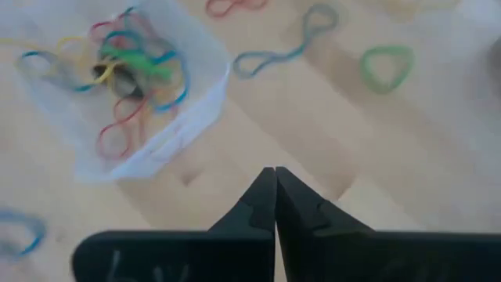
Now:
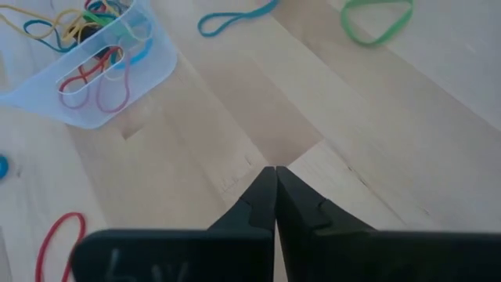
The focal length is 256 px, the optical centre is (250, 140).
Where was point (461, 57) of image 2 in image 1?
[444, 101]
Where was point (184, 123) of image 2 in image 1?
[245, 164]
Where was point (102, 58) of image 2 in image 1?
[141, 102]
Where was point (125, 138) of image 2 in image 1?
[186, 183]
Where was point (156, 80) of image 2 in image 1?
[204, 122]
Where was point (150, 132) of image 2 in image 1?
[213, 175]
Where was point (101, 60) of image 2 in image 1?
[139, 104]
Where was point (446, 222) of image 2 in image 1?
[451, 221]
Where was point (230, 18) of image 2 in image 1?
[266, 59]
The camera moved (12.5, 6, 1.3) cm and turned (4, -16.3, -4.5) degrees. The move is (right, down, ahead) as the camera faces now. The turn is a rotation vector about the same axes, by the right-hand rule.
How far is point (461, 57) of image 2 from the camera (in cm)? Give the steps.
In image 1: (444, 101)
Lens distortion: small
Corrected for the turn = (444, 101) rotated by (-4, 16.3, 4.5) degrees = (596, 133)
Shift in x = 596 − 461 = 135 px
Pixels from centre = 596 − 250 = 346 px
Depth = (focal length × move right − pixels from centre × move ahead) / shift = (256 × 12.5 − 346 × 1.3) / 135 = (3200 − 449.8) / 135 = 2750.2 / 135 = 20.4 cm
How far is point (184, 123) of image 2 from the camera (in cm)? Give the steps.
In image 1: (245, 164)
Lens distortion: small
Corrected for the turn = (245, 164) rotated by (-4, 16.3, 4.5) degrees = (317, 186)
Shift in x = 317 − 184 = 133 px
Pixels from centre = 317 − 250 = 67 px
Depth = (focal length × move right − pixels from centre × move ahead) / shift = (256 × 12.5 − 67 × 1.3) / 133 = (3200 − 87.1) / 133 = 3112.9 / 133 = 23.4 cm
